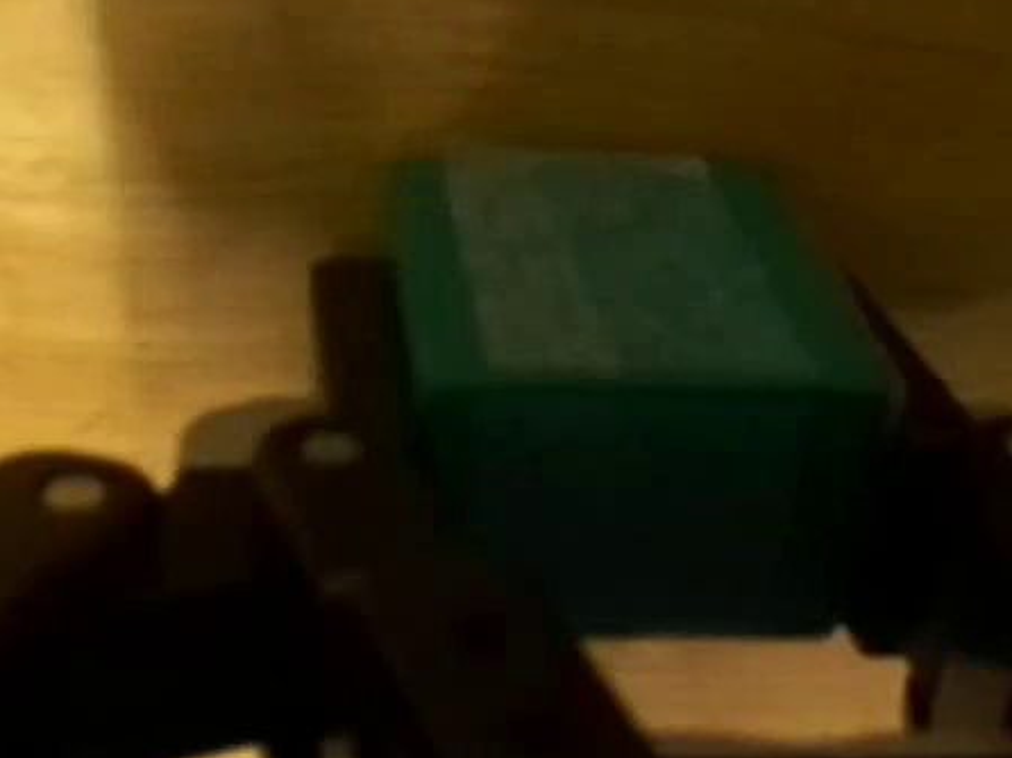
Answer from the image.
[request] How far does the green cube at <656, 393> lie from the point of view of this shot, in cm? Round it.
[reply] 13 centimeters.
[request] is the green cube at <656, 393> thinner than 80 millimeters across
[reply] Yes.
